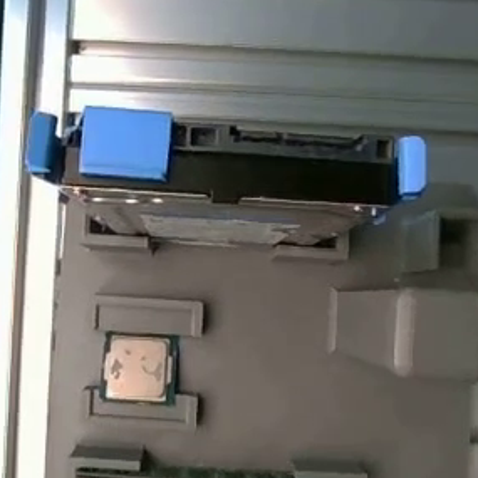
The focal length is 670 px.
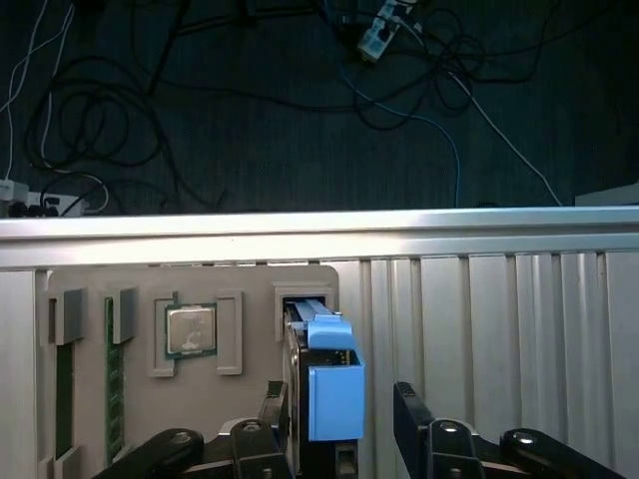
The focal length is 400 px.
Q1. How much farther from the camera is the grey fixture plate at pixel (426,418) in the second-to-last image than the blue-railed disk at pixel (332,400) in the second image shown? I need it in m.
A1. 0.205 m

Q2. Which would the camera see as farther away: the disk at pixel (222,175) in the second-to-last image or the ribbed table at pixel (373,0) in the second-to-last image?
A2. the ribbed table

